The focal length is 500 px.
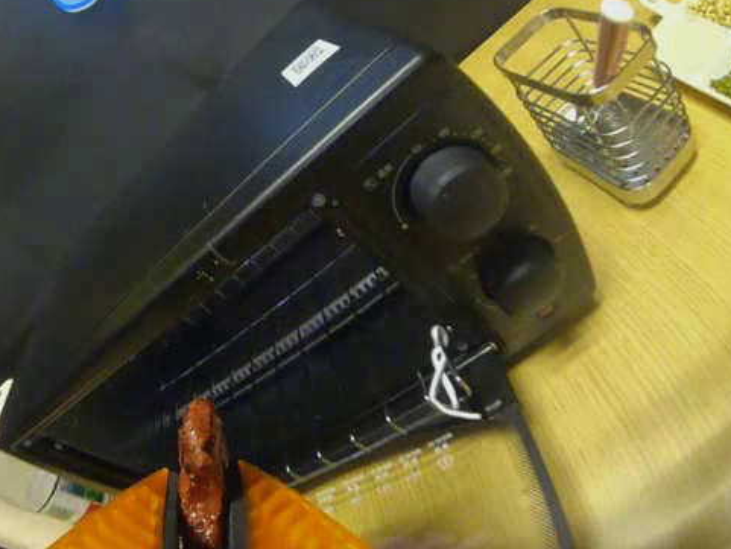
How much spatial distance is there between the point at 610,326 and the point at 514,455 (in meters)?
0.09

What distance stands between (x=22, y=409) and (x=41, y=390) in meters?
0.03

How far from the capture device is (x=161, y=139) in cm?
45.9

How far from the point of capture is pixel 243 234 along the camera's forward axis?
16.5cm

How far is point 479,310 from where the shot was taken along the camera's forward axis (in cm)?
22.9

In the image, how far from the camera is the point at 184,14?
38.8 cm

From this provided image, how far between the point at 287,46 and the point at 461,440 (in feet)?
0.86

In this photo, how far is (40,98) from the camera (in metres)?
0.39

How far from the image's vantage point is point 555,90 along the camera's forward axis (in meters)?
0.24

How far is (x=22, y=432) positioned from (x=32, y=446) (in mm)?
14

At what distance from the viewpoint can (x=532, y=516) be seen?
0.638 ft

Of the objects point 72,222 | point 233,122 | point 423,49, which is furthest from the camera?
point 72,222

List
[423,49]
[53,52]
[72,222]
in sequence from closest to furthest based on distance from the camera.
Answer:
1. [423,49]
2. [53,52]
3. [72,222]

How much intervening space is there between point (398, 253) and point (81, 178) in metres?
0.43

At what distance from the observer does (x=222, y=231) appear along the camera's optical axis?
0.17 metres

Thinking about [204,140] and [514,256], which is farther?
[204,140]

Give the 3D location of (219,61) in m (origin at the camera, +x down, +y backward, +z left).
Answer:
(-0.238, -0.426, 0.129)

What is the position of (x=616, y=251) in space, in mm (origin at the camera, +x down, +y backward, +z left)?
(-14, -261, -150)

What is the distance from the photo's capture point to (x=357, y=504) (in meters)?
0.25

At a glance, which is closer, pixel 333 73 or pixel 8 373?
pixel 333 73

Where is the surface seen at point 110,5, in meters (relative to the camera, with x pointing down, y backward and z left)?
(-0.300, -0.360, 0.220)

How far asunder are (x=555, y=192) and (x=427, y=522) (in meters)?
0.18

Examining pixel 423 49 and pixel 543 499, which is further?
pixel 543 499
